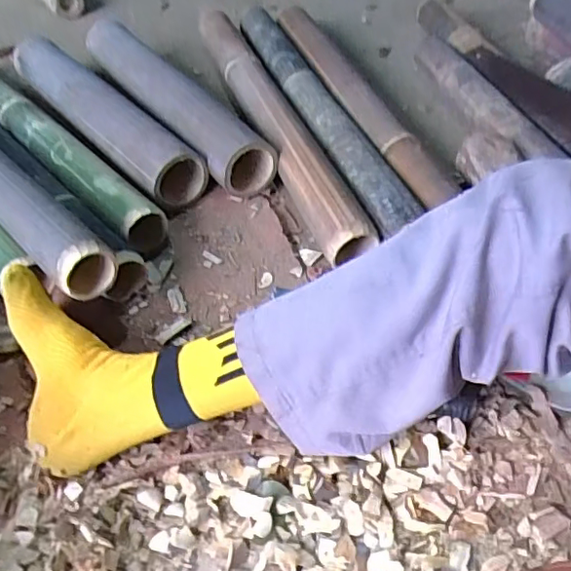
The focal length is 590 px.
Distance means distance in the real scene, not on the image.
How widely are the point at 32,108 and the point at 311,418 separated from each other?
0.631 m

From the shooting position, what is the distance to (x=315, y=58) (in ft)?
3.005

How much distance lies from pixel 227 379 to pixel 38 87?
684 mm

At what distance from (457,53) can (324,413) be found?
0.652 metres

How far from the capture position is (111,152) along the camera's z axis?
0.763 meters

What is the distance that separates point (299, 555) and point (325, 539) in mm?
24

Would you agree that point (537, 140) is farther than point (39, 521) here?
Yes

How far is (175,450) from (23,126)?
0.538 metres

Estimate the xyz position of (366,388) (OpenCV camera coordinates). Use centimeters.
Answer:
(6.1, 7.7, 44.2)

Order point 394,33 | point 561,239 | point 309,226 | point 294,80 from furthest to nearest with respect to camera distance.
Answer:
point 394,33 → point 294,80 → point 309,226 → point 561,239

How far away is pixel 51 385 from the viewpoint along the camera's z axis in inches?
19.78

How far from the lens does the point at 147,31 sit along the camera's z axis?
113.8 cm

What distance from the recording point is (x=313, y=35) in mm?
982

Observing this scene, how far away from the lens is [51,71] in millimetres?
891

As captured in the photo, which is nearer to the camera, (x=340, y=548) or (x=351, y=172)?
(x=340, y=548)

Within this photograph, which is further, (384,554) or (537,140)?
(537,140)

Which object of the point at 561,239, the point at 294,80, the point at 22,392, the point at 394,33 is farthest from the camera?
the point at 394,33

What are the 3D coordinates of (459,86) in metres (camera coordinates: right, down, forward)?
(0.241, -0.277, 0.821)

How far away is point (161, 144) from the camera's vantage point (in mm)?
708

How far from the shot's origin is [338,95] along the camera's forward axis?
844 millimetres

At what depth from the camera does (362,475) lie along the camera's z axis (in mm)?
497

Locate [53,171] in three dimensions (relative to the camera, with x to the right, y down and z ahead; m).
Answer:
(-0.295, -0.145, 0.751)

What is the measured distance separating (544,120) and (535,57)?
252 millimetres
